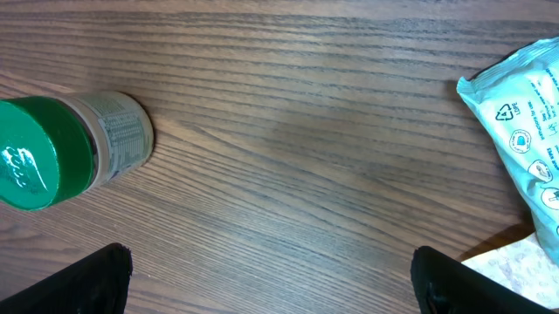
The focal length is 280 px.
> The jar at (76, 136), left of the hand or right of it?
Left.
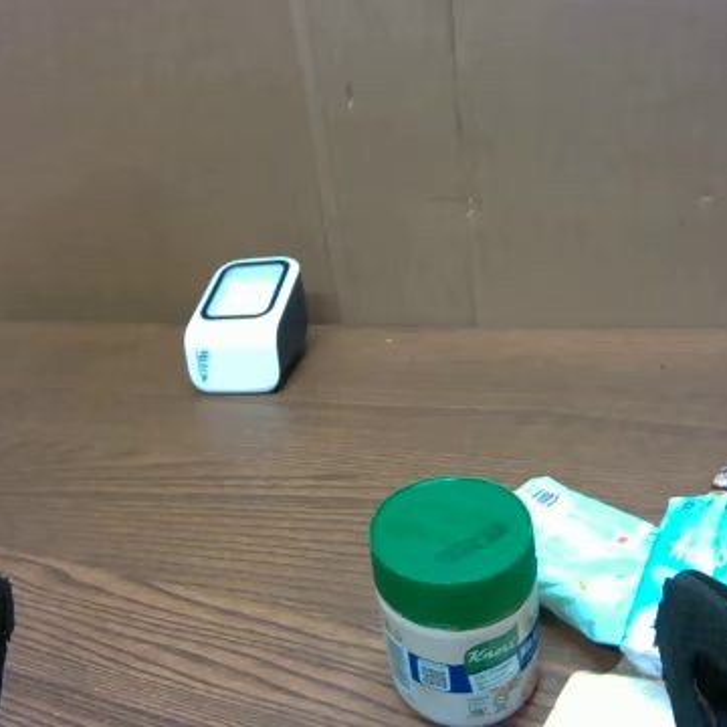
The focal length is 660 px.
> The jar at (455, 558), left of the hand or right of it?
Right.
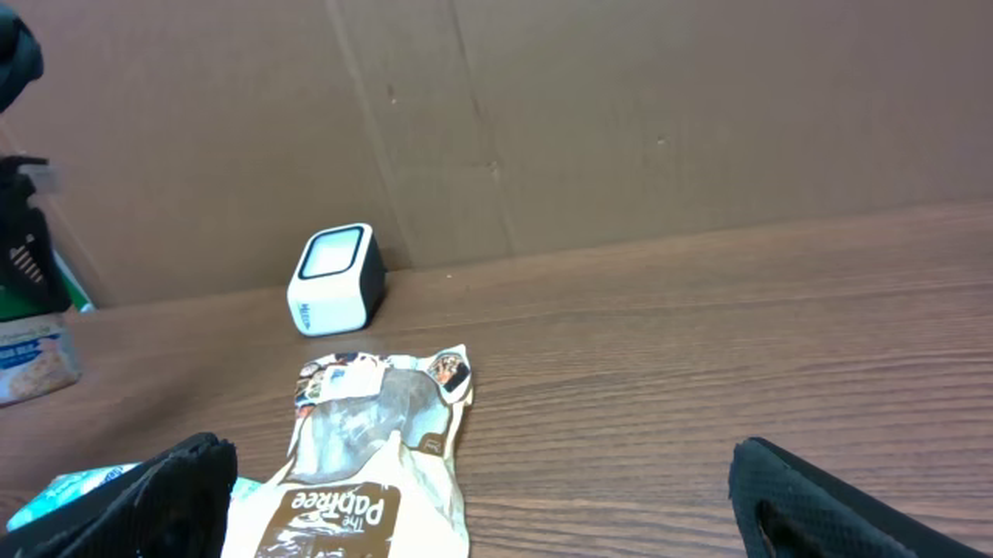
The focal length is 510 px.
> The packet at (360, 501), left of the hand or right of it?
Left.
